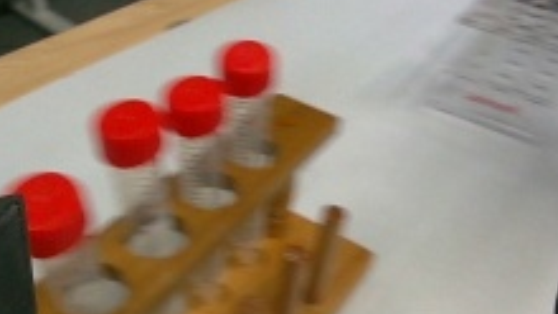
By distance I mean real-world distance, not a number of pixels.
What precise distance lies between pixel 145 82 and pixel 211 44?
0.268ft

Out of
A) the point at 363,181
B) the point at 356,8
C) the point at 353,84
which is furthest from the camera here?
the point at 356,8

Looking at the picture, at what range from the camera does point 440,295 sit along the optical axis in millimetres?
287

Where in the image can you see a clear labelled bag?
[531, 51]

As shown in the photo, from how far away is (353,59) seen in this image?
0.479 m

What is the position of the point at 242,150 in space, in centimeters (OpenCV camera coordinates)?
(-1.5, -0.2, 21.6)

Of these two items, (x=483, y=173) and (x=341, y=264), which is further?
(x=483, y=173)

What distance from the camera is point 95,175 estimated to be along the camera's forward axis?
33.6 cm

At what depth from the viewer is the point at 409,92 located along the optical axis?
445 millimetres

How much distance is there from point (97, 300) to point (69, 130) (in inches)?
9.45

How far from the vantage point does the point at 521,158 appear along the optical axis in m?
0.389

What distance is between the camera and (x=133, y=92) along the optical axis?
1.352 feet

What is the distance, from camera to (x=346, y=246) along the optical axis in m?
0.288

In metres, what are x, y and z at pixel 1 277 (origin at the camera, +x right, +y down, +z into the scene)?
(-0.039, 0.017, 0.074)

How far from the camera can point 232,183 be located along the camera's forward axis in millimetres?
215

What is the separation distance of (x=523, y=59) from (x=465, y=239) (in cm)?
13.7

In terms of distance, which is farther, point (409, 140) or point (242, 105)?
point (409, 140)

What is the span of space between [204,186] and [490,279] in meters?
0.183
